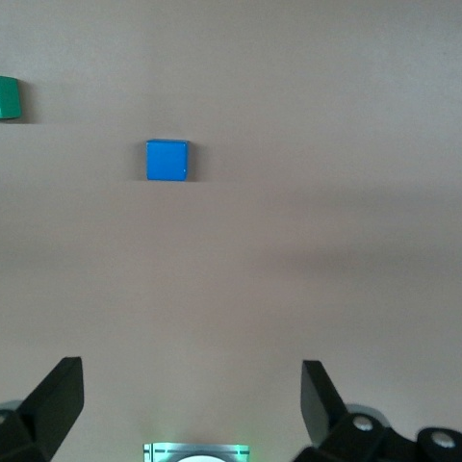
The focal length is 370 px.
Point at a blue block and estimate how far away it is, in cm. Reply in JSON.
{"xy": [167, 154], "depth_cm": 47.7}
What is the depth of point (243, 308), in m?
0.60
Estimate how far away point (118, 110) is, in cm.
50.1
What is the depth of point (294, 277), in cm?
58.1
